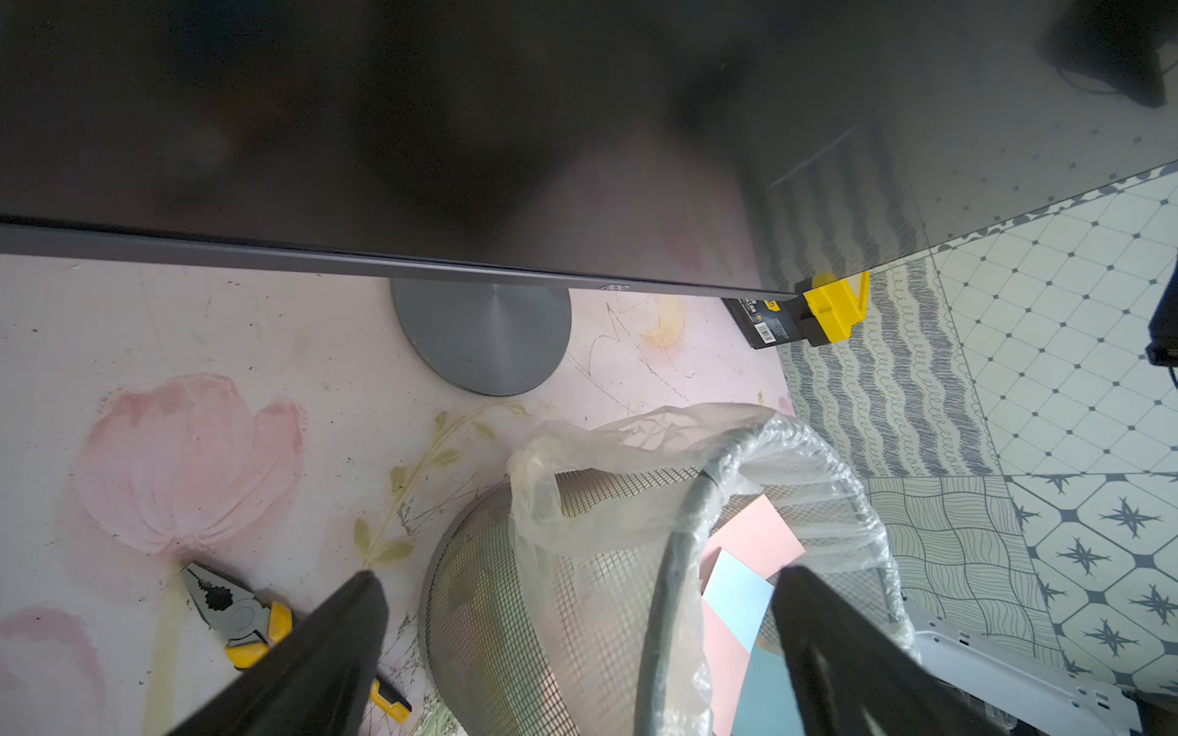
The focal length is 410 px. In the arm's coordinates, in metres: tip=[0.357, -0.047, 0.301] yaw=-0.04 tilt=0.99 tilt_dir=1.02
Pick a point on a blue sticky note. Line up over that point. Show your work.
Blue sticky note: at (738, 594)
Spot straight below the gripper: (355, 541)
Error right in the picture ≈ 0.195 m
Error up in the picture ≈ -0.028 m
Picture right, in the arm's axes = (cos(yaw), sin(yaw)) = (cos(-0.04), sin(-0.04)) = (0.999, -0.040)
Picture up, in the arm's axes = (-sin(yaw), cos(yaw)) = (0.040, 0.999)
Move = error right × picture right + error up × picture up = 0.195 × (0.999, -0.040) + (-0.028) × (0.040, 0.999) = (0.194, -0.036) m
Goal = tip + move = (0.357, -0.047) + (0.194, -0.036) = (0.551, -0.083) m
Length of the move = √(0.194² + (-0.036)²) = 0.197 m
Lined up already (within 0.02 m)? 0.197 ≥ 0.02, so no
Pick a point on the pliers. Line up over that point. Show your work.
Pliers: at (251, 624)
Spot straight below the gripper: (355, 541)
Error right in the picture ≈ -0.053 m
Error up in the picture ≈ -0.042 m
Picture right, in the arm's axes = (cos(yaw), sin(yaw)) = (cos(-0.04), sin(-0.04)) = (0.999, -0.040)
Picture up, in the arm's axes = (-sin(yaw), cos(yaw)) = (0.040, 0.999)
Move = error right × picture right + error up × picture up = -0.053 × (0.999, -0.040) + (-0.042) × (0.040, 0.999) = (-0.055, -0.040) m
Goal = tip + move = (0.357, -0.047) + (-0.055, -0.040) = (0.302, -0.087) m
Length of the move = √((-0.055)² + (-0.040)²) = 0.068 m
Lined up already (within 0.02 m)? 0.068 ≥ 0.02, so no
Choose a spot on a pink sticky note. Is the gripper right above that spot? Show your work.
Pink sticky note: at (758, 540)
Spot straight below the gripper: (355, 541)
Error right in the picture ≈ 0.203 m
Error up in the picture ≈ 0.002 m
Picture right, in the arm's axes = (cos(yaw), sin(yaw)) = (cos(-0.04), sin(-0.04)) = (0.999, -0.040)
Picture up, in the arm's axes = (-sin(yaw), cos(yaw)) = (0.040, 0.999)
Move = error right × picture right + error up × picture up = 0.203 × (0.999, -0.040) + 0.002 × (0.040, 0.999) = (0.203, -0.006) m
Goal = tip + move = (0.357, -0.047) + (0.203, -0.006) = (0.560, -0.053) m
Length of the move = √(0.203² + (-0.006)²) = 0.203 m
Lined up (within 0.02 m)? 0.203 ≥ 0.02, so no
